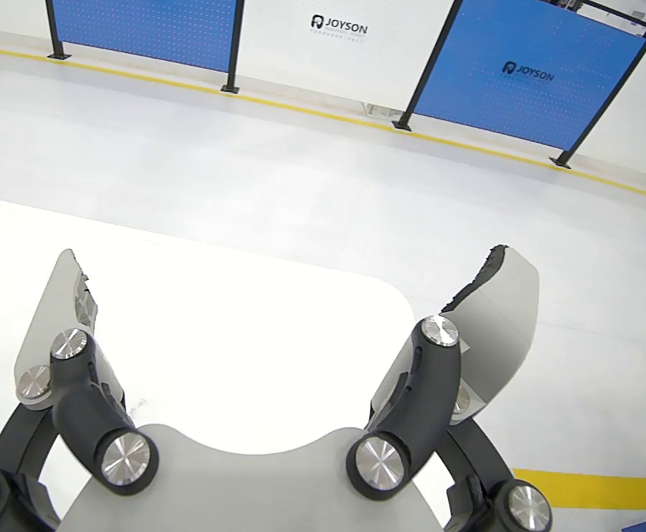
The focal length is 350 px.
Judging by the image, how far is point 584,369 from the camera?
152.6 cm

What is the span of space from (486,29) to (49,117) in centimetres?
281.5

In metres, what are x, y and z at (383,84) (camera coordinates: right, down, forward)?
(0.391, -1.268, 2.409)

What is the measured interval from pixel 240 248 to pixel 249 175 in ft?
1.723

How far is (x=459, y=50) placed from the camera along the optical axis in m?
2.337

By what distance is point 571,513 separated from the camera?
1.139 metres

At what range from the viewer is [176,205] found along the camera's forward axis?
1474 mm

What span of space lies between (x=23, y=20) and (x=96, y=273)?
303.1 centimetres

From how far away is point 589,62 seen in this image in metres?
2.473

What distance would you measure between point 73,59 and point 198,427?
2.983 meters

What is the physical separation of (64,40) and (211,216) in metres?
2.013

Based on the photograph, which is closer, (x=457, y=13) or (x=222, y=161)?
(x=222, y=161)

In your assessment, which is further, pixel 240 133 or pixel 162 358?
pixel 240 133

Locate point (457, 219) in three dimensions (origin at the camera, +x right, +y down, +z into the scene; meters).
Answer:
(0.701, -0.243, 2.013)

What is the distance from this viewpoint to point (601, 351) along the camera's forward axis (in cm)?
161.9

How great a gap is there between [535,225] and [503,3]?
4.721 feet

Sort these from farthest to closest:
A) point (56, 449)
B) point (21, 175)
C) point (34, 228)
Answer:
point (21, 175)
point (34, 228)
point (56, 449)

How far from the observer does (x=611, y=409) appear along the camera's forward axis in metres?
1.428

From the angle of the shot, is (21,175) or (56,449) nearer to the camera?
(56,449)

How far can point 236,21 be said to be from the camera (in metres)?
2.035

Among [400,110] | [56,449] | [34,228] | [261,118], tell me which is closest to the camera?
[56,449]

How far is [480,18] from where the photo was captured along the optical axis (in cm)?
221.7

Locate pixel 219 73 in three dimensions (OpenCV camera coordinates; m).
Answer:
(-0.791, -1.393, 2.293)
